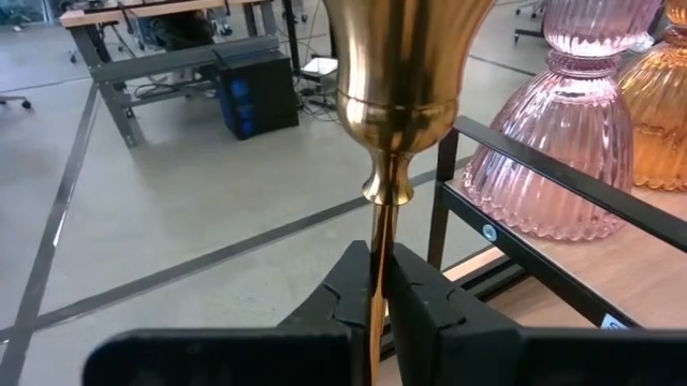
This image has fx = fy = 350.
<question>Please compute the straight-line distance between the spot at pixel <45, 117> and the gold candlestick at <396, 118>. Give it in feet. Answer in a sentence.</question>
<answer>Measured point to point, the spot at pixel <45, 117> and the gold candlestick at <396, 118> are 12.7 ft apart.</answer>
<question>Pick the nearer of the gold candlestick at <396, 118> and the spot at pixel <78, 82>. Answer in a sentence.</question>
<answer>Of the gold candlestick at <396, 118> and the spot at pixel <78, 82>, the lower depth value goes to the gold candlestick at <396, 118>.</answer>
<question>Please tell me the depth of the spot at pixel <237, 140> as seen from the camera. Give it in feet. Answer in a sentence.</question>
<answer>From where the picture was taken, the spot at pixel <237, 140> is about 7.8 ft away.</answer>
<question>How far off is the spot at pixel <34, 234> from whoever took this picture? Give it in feet. Answer in a sentence.</question>
<answer>From the viewpoint of this photo, the spot at pixel <34, 234> is 5.6 ft away.</answer>
<question>What's the depth of the spot at pixel <45, 117> in this frame? Give it in feet. Answer in a sentence.</question>
<answer>The spot at pixel <45, 117> lies at roughly 9.6 ft from the camera.</answer>
<question>what depth is the spot at pixel <144, 202> at
Give it in feet. Answer in a sentence.</question>
<answer>From the lens, the spot at pixel <144, 202> is about 6.1 ft away.</answer>
<question>Please tell me the depth of the spot at pixel <101, 17> as seen from the camera. Give it in feet. Answer in a sentence.</question>
<answer>Relative to the camera, the spot at pixel <101, 17> sits at a depth of 6.4 ft.</answer>
<question>Taking depth into account, what's the distance between the spot at pixel <34, 234> and the spot at pixel <101, 17>? Give it in feet. Answer in a sentence.</question>
<answer>Taking depth into account, the spot at pixel <34, 234> and the spot at pixel <101, 17> are 4.1 ft apart.</answer>
